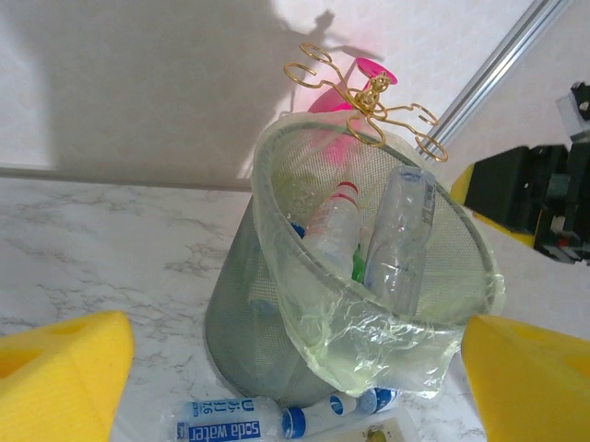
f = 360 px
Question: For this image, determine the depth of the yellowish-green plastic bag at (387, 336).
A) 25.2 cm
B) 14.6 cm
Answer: A

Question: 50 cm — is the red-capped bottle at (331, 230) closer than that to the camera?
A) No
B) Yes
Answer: B

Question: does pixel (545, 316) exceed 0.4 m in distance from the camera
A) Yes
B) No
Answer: A

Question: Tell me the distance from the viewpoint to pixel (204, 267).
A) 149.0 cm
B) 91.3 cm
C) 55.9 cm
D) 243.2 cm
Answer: C

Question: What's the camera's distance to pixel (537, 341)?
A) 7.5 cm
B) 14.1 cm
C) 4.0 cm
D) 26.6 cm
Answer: A

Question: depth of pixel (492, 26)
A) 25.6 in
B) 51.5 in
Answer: A

